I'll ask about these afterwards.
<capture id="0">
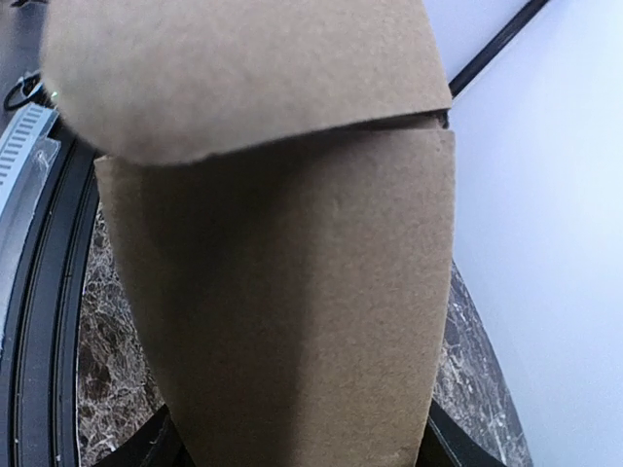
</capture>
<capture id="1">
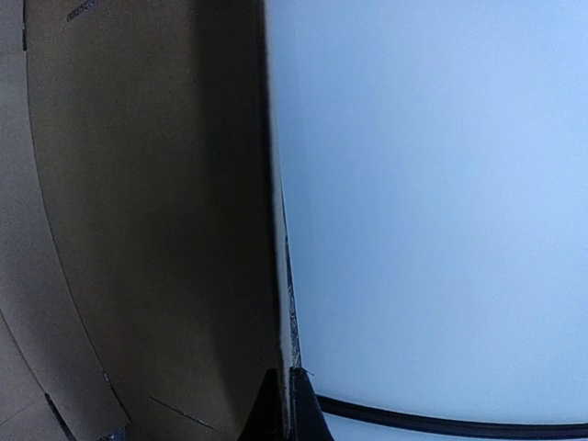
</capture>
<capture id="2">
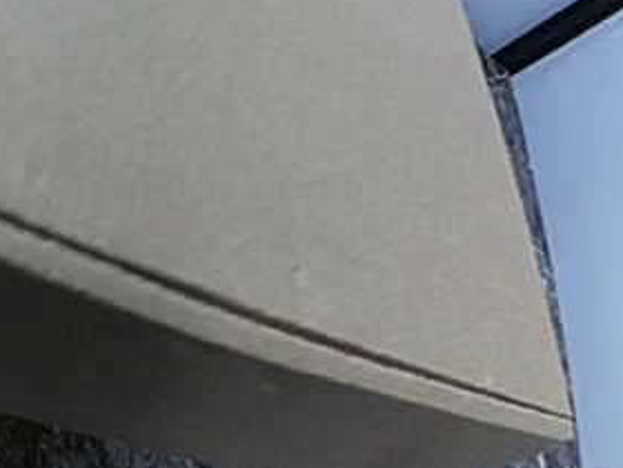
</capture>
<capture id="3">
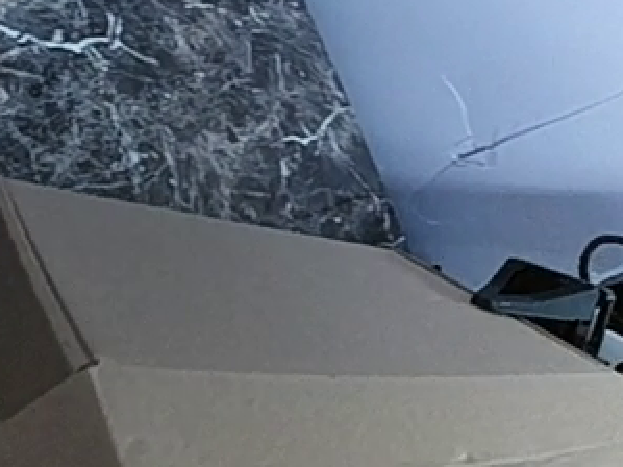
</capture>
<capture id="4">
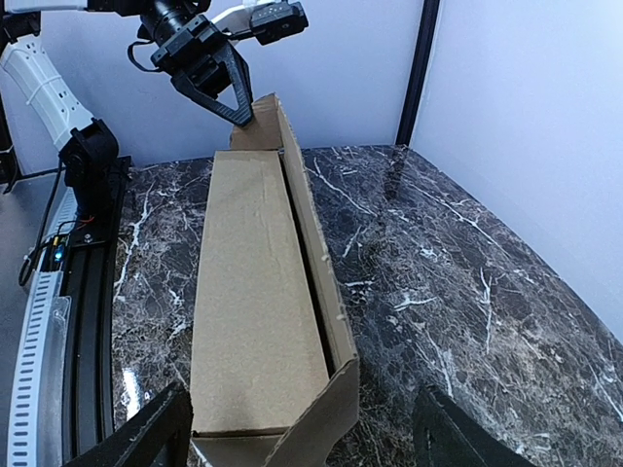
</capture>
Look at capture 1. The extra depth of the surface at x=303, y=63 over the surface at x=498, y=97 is 11 centimeters.
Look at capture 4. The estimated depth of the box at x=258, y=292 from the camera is 17 centimeters.
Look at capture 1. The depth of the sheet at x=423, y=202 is 48 centimeters.
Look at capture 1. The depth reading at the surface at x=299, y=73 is 48 centimeters.
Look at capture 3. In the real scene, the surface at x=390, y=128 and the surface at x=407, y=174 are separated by 6 centimeters, point to point.
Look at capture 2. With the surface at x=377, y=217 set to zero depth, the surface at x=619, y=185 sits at 66 centimeters.
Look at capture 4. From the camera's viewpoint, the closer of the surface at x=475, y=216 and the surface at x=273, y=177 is the surface at x=273, y=177.
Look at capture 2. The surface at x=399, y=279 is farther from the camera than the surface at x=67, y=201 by 5 centimeters.
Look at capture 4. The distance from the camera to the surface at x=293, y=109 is 75 centimeters.
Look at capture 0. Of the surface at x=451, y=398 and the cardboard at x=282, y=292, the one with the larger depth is the surface at x=451, y=398.
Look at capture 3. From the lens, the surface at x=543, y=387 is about 27 centimeters away.
